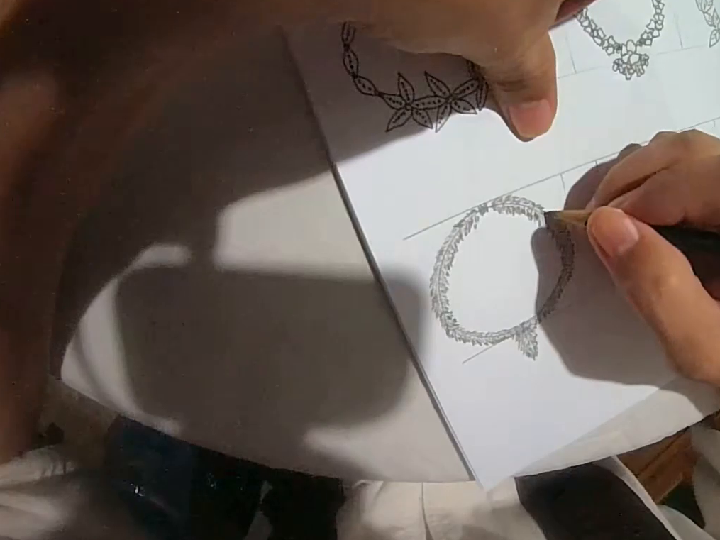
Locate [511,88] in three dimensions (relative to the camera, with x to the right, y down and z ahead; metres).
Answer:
(0.043, -0.055, 0.117)

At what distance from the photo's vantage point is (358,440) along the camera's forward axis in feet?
0.564

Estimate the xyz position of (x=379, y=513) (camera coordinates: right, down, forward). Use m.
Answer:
(0.004, 0.149, 0.241)

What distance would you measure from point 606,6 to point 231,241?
0.504 ft

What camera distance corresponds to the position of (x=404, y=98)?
12.6cm

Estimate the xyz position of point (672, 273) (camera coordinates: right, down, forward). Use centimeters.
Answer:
(9.0, 0.1, 10.3)

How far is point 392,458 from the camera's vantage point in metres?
0.178

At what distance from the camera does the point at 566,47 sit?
12.4 cm

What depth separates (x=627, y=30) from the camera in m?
0.122

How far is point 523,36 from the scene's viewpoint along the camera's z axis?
10.6 cm

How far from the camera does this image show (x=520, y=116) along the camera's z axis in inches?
5.08

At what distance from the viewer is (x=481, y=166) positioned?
0.452 feet

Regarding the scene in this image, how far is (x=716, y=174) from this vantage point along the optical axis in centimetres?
8.5
